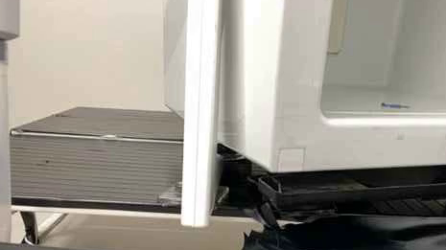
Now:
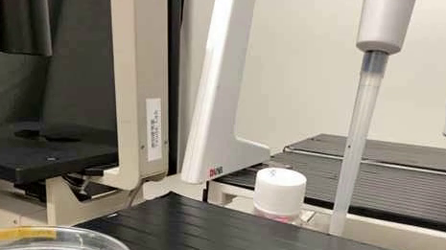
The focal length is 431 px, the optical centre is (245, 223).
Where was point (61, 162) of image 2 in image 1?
out of view
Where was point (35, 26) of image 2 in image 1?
out of view
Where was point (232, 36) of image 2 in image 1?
out of view
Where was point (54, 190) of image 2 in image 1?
out of view
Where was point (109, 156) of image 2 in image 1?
out of view
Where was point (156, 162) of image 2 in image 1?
out of view
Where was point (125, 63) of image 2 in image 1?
out of view
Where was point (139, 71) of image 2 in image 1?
out of view
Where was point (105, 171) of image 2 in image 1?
out of view
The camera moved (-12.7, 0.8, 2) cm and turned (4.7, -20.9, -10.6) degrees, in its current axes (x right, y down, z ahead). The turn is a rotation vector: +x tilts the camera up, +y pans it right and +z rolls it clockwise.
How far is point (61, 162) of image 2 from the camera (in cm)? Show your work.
In image 1: out of view, so can't triangulate
Estimated depth ≈ 37.0 cm
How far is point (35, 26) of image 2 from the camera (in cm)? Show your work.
In image 1: out of view, so can't triangulate
Estimated depth ≈ 43.2 cm
